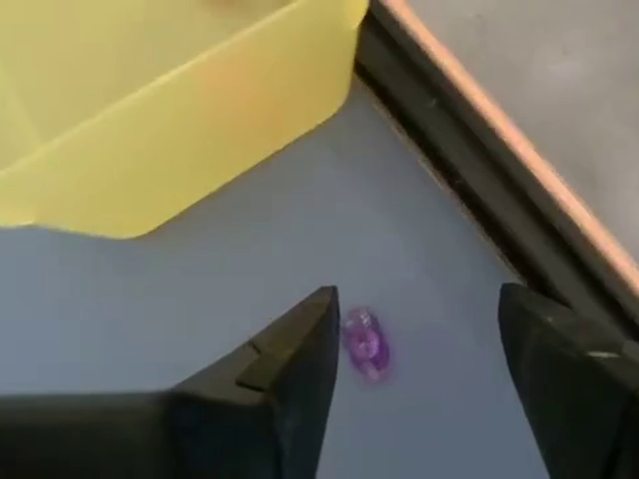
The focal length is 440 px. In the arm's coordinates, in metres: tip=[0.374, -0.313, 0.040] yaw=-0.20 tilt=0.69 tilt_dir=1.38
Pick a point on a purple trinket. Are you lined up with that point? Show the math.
Purple trinket: pixel (364, 342)
Spot straight below the gripper: (408, 331)
Offset right in the picture ≈ -0.015 m
Offset up in the picture ≈ -0.004 m
Picture right, in the arm's axes = (cos(yaw), sin(yaw)) = (cos(-0.20), sin(-0.20)) = (0.980, -0.199)
Picture up, in the arm's axes = (-sin(yaw), cos(yaw)) = (0.199, 0.980)
Move = offset right × picture right + offset up × picture up = -0.015 × (0.980, -0.199) + (-0.004) × (0.199, 0.980) = (-0.015, -0.001) m
Target = tip + move = (0.374, -0.313) + (-0.015, -0.001) = (0.359, -0.314) m
Length of the move = √((-0.015)² + (-0.001)²) = 0.015 m
Lined up (within 0.02 m)? 0.015 < 0.02, so yes
